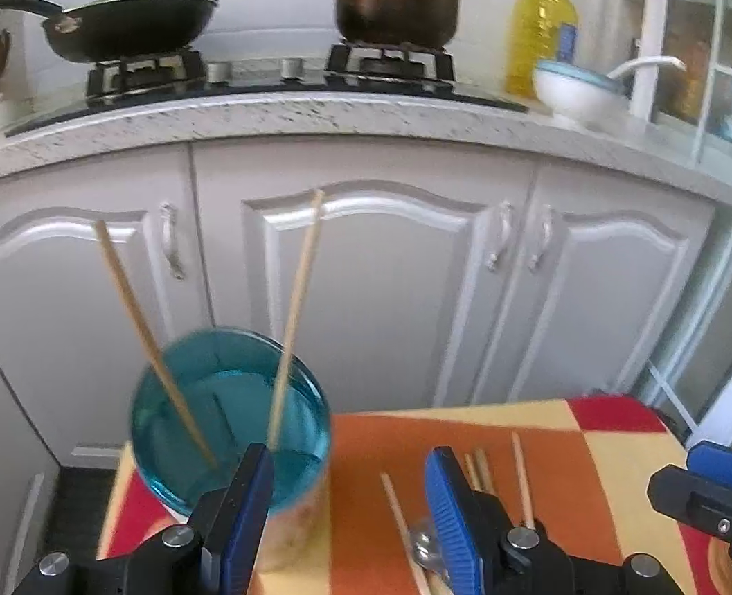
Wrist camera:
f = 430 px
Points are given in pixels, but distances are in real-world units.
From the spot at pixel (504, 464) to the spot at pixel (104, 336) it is 58 cm.
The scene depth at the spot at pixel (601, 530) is 30 cm.
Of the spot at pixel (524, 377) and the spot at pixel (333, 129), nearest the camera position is the spot at pixel (333, 129).
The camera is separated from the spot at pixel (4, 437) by 55 cm.
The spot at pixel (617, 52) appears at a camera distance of 91 cm.
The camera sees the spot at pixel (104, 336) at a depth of 57 cm.
